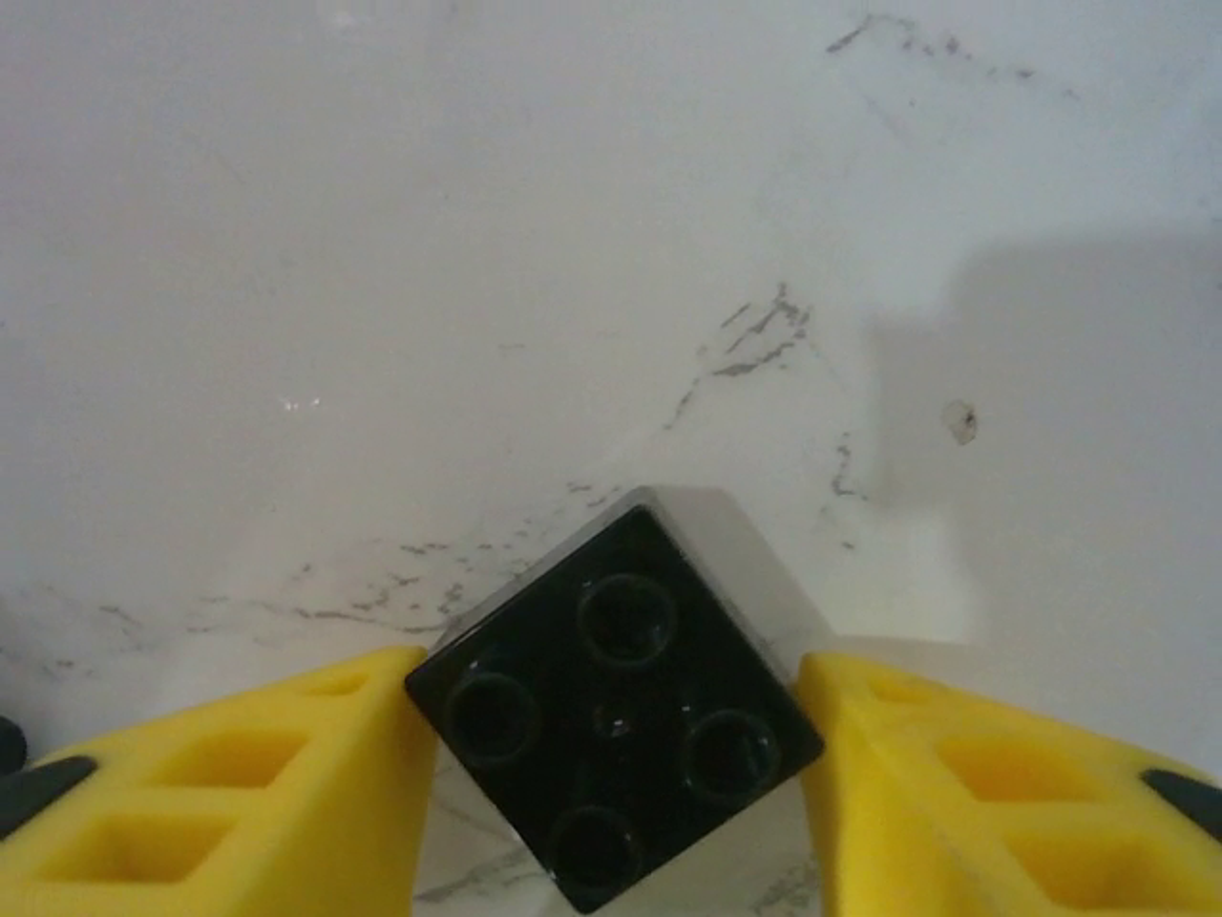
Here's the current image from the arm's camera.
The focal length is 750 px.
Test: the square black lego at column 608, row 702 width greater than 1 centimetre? yes
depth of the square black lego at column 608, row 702 0.075 metres
